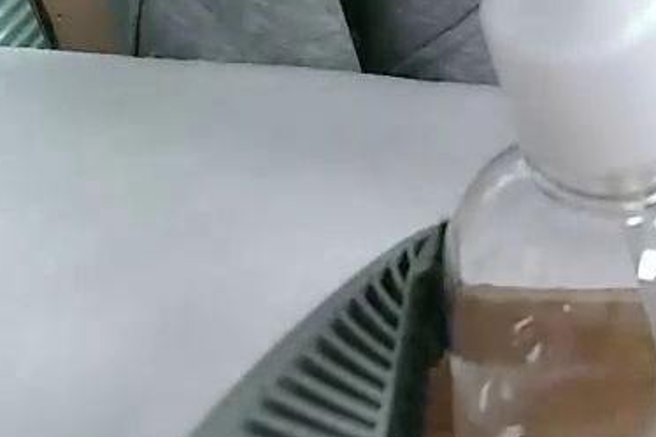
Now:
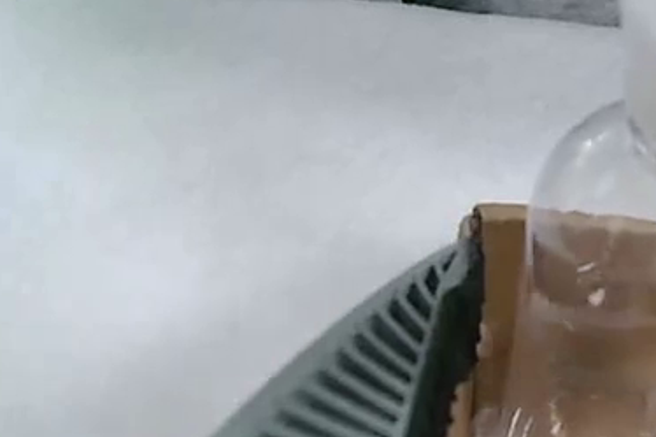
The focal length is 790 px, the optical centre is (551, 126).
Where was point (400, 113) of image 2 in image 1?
[357, 178]
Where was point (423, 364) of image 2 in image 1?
on the gripper
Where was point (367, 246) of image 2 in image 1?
hidden
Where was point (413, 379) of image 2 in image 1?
on the gripper
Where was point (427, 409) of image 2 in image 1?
on the gripper
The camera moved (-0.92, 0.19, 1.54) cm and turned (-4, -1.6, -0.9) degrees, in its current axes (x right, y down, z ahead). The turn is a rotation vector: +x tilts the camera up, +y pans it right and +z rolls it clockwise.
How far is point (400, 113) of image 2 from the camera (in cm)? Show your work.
In image 1: (357, 178)
Lens distortion: small
Corrected for the turn = (357, 178) rotated by (4, 1.6, 0.9) degrees = (380, 120)
Disparity in x = 380 - 400 = -20 px
Pixels from centre = 380 - 551 = -171 px
Depth = (focal length * move right - pixels from centre * move ahead) / disparity = (790 * (-0.92) - (-171) * 1.54) / (-20) = (-726.8 - (-263.34)) / (-20) = -463.46 / (-20) = 23.2 cm
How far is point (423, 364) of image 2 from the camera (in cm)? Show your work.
In image 1: it moves with the camera, so can't triangulate
Estimated depth: about 9.7 cm
